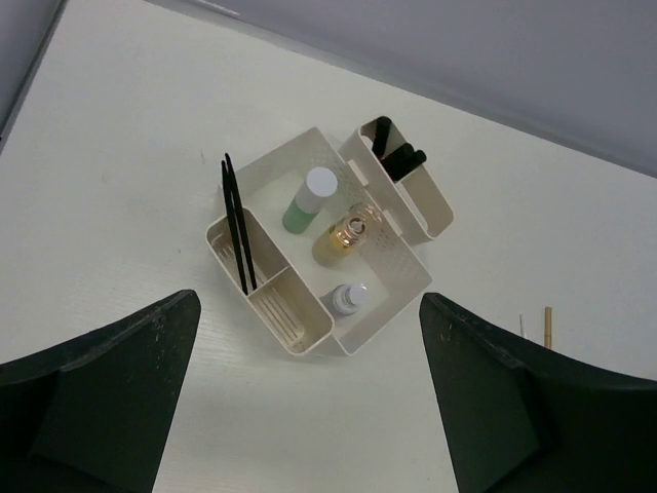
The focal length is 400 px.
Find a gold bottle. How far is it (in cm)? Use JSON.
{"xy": [347, 233], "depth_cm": 38.5}
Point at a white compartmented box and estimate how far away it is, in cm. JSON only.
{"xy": [293, 281], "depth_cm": 34.3}
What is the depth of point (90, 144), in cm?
43.5
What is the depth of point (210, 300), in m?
0.43
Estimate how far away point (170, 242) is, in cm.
43.3
